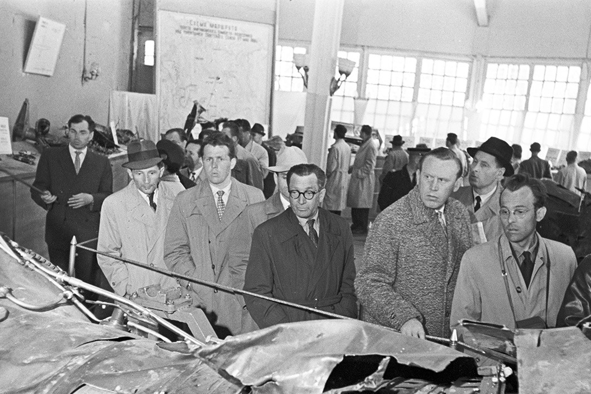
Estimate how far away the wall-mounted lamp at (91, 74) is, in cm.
854.7
